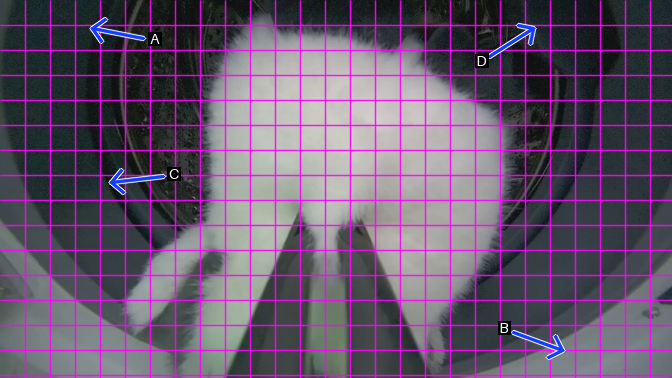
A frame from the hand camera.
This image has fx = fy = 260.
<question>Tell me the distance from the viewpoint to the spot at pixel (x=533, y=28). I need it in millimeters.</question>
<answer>121</answer>
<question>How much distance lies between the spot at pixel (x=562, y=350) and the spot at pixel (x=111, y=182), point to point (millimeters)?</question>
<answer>336</answer>
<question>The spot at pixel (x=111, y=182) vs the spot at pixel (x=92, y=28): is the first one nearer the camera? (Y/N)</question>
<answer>N.</answer>
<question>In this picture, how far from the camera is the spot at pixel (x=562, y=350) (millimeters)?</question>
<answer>167</answer>
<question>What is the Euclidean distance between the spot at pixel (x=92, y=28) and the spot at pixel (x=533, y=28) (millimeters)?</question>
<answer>213</answer>
